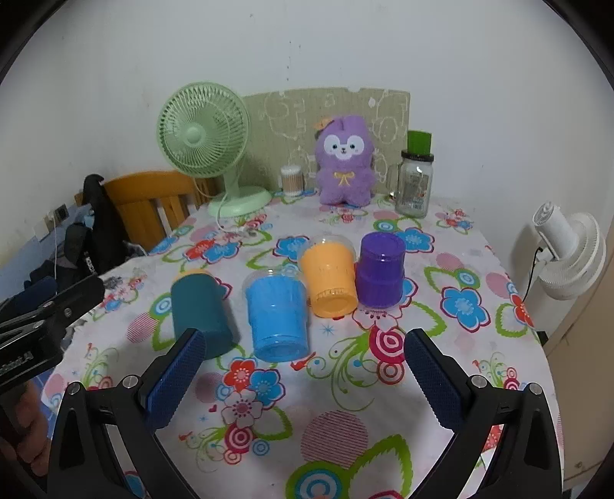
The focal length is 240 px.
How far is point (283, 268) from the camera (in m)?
0.36
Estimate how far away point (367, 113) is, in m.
0.48
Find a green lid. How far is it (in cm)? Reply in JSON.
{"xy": [418, 141], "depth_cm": 38.3}
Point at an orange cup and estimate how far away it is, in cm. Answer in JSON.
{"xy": [327, 258], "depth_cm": 27.4}
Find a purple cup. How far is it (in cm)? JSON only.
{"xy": [380, 272], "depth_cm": 25.6}
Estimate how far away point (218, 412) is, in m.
0.19
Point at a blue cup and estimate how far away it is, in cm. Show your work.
Pixel: (276, 295)
Opposite edges: (248, 319), (307, 312)
Apparent size = sqrt((307 - 248)^2 + (319 - 312)^2) = 59 px
Physical size: about 5.9 cm
Distance = focal length * physical size / apparent size = 240 * 5.9 / 59 = 24.0 cm
